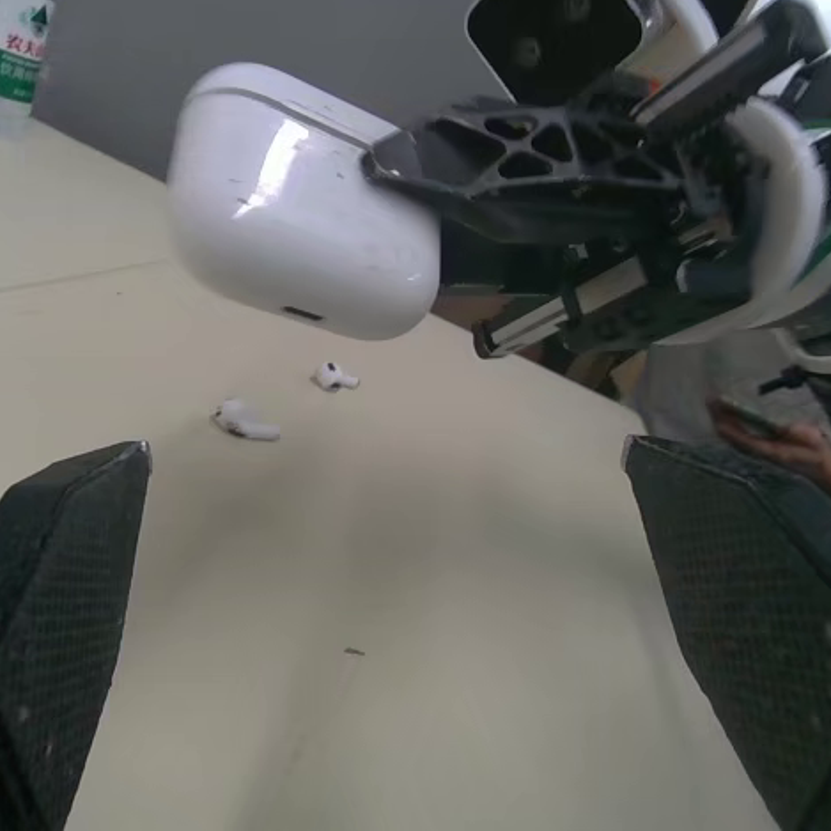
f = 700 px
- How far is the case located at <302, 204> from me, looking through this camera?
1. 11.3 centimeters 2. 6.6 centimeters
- 1
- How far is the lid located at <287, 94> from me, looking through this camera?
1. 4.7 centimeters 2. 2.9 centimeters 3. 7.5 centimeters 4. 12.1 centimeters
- 4
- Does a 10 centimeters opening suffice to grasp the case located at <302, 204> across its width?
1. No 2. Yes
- 2
